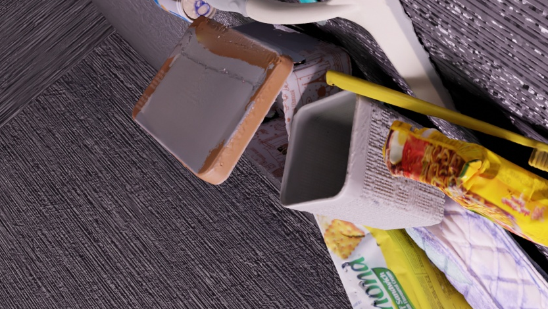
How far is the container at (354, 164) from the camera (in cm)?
51.0
